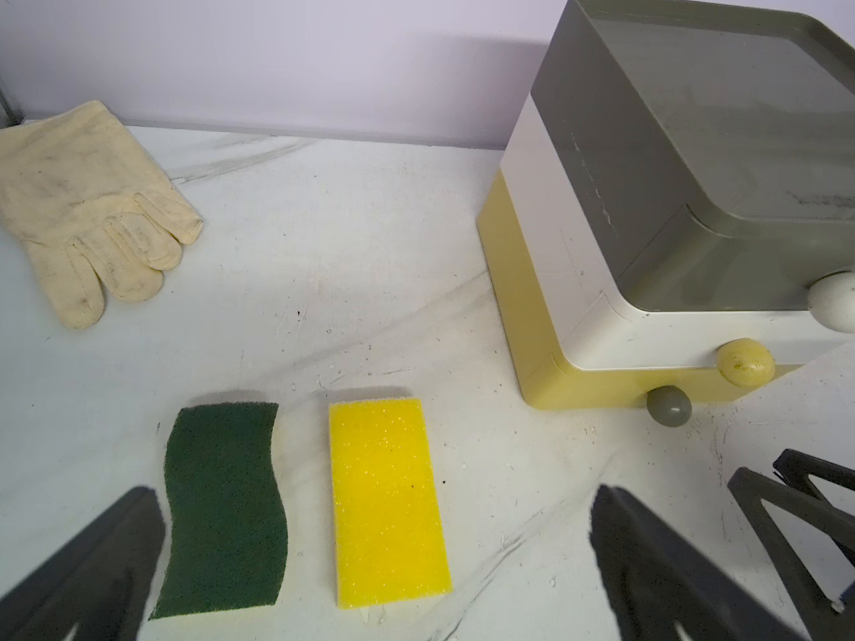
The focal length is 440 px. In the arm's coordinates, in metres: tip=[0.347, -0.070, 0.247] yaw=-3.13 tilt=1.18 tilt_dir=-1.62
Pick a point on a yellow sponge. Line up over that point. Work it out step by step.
Yellow sponge: pixel (389, 539)
Where the gripper would land: (333, 608)
Error right in the picture: about 0.031 m
Error up in the picture: about 0.032 m
Picture right, in the arm's axes = (cos(yaw), sin(yaw)) = (cos(-3.13), sin(-3.13)) = (-1.000, -0.012)
Picture up, in the arm's axes = (-sin(yaw), cos(yaw)) = (0.012, -1.000)
Move = error right * picture right + error up * picture up = 0.031 * (-1.000, -0.012) + 0.032 * (0.012, -1.000) = (-0.031, -0.032) m
Target = tip + move = (0.347, -0.070) + (-0.031, -0.032) = (0.316, -0.102) m
Length of the move = sqrt((-0.031)^2 + (-0.032)^2) = 0.045 m
Lined up before the move (within 0.02 m)? 0.045 >= 0.02, so no
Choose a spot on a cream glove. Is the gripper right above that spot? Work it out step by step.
Cream glove: pixel (96, 213)
Where the gripper would land: (333, 608)
Error right in the picture: about -0.233 m
Error up in the picture: about 0.269 m
Picture right, in the arm's axes = (cos(yaw), sin(yaw)) = (cos(-3.13), sin(-3.13)) = (-1.000, -0.012)
Picture up, in the arm's axes = (-sin(yaw), cos(yaw)) = (0.012, -1.000)
Move = error right * picture right + error up * picture up = -0.233 * (-1.000, -0.012) + 0.269 * (0.012, -1.000) = (0.236, -0.266) m
Target = tip + move = (0.347, -0.070) + (0.236, -0.266) = (0.583, -0.336) m
Length of the move = sqrt(0.236^2 + (-0.266)^2) = 0.356 m
Lined up (within 0.02 m)? 0.356 >= 0.02, so no
